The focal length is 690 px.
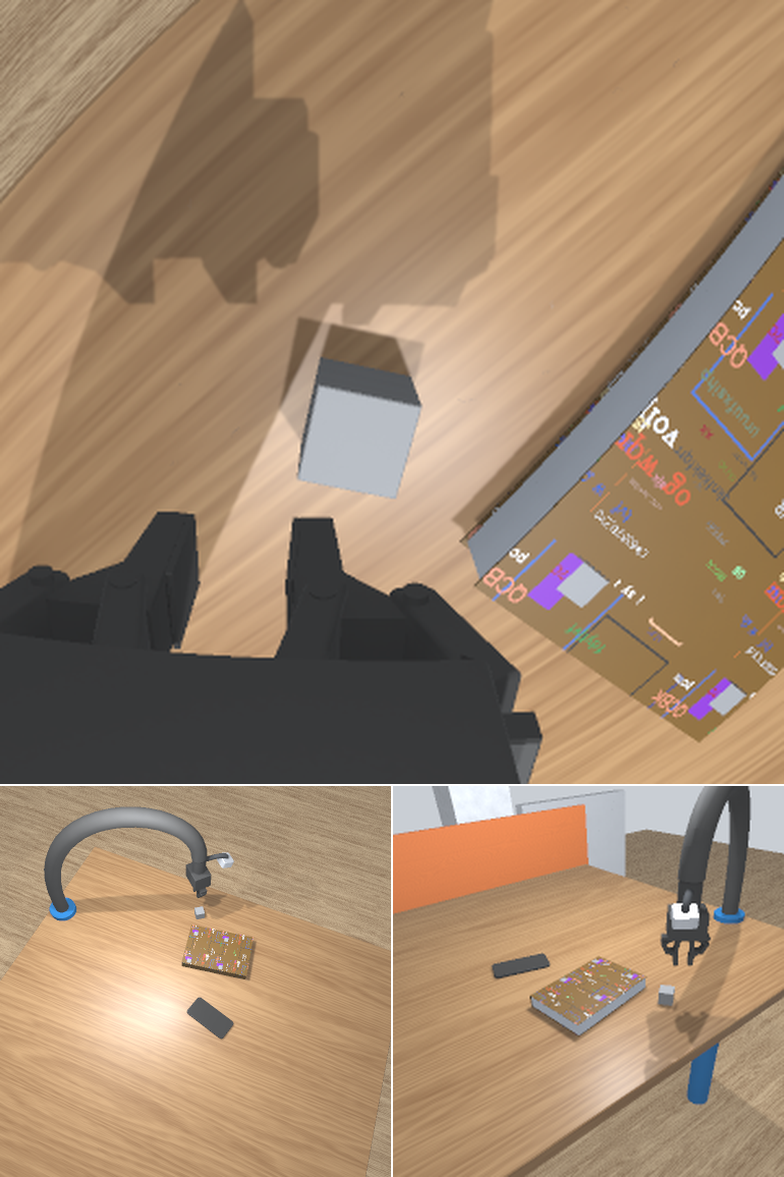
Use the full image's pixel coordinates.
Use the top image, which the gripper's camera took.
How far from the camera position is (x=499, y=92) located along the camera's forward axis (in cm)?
20.2

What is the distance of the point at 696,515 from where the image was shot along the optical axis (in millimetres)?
222

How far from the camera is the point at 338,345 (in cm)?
22.4

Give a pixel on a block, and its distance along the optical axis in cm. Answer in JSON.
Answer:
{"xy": [358, 427], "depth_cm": 20.0}

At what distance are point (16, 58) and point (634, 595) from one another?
112.9 centimetres

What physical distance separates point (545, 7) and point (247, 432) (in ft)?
0.56

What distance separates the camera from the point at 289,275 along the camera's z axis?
0.21 meters

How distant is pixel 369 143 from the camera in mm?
204

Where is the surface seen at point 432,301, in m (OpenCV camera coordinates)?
(0.013, -0.029, 0.222)

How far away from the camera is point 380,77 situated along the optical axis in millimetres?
198

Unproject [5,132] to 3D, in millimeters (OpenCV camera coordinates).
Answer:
(-610, -425, 937)

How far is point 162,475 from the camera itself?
23.3 centimetres

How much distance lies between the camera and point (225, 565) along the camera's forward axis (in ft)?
0.81

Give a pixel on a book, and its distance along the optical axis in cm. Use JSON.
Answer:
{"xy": [760, 436], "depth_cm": 21.5}
